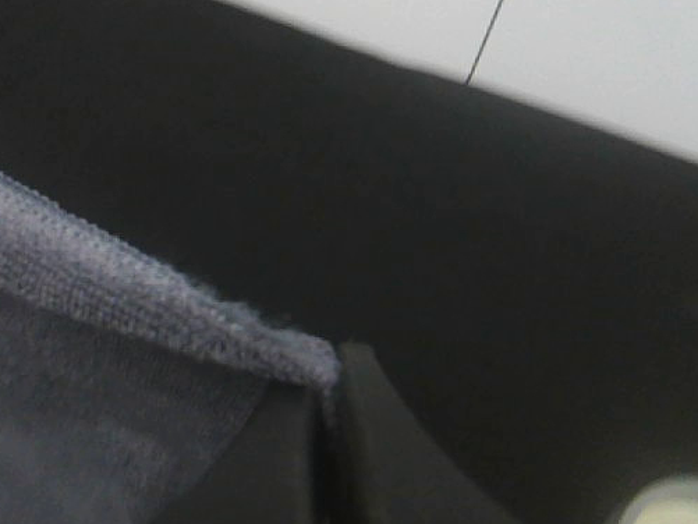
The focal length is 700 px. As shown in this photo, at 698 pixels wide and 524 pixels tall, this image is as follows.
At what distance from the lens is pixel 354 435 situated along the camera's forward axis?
90 mm

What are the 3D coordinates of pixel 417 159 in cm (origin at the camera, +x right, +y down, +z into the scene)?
(6.6, -10.0, 67.4)

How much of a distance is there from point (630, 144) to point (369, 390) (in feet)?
2.509

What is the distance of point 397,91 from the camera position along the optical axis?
0.741 m

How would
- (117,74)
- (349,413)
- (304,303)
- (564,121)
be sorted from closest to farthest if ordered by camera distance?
(349,413), (304,303), (117,74), (564,121)

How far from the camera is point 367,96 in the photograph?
2.366 ft

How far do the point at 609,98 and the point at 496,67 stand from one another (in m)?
0.128

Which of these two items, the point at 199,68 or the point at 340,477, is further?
the point at 199,68

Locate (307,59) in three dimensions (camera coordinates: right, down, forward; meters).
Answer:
(-0.045, -0.219, 0.740)

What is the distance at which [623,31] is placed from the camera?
725mm

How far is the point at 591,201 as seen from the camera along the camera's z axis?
2.290 ft

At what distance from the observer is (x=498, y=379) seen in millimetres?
530

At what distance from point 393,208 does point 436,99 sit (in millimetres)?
189

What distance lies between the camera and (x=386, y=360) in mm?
516

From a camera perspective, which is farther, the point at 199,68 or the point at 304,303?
the point at 199,68

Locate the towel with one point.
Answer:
(34, 368)

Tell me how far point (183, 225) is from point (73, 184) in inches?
3.68

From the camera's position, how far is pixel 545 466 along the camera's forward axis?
494mm
